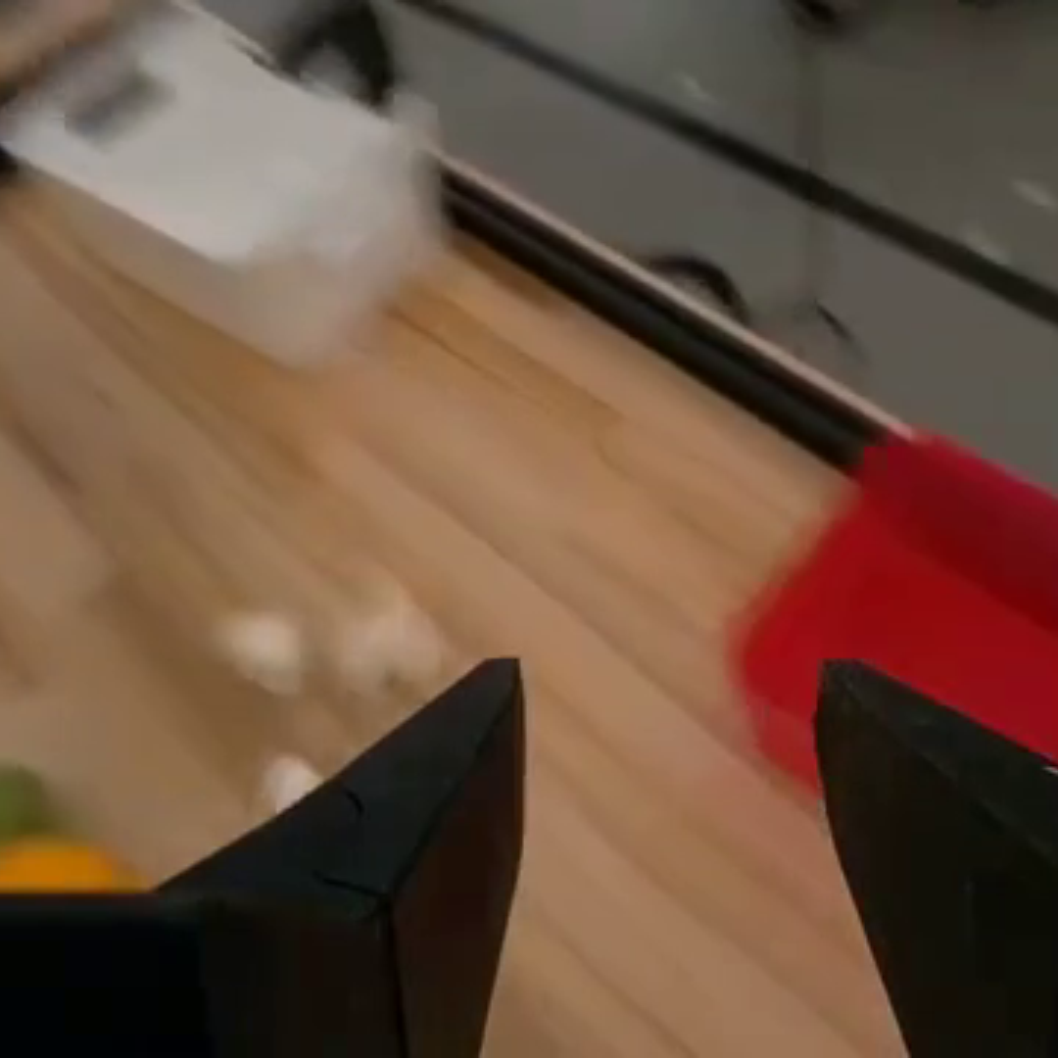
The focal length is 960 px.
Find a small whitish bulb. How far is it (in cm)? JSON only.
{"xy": [265, 648], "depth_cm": 37.8}
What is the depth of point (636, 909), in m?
0.336
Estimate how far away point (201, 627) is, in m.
0.412
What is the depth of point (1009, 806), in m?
0.070
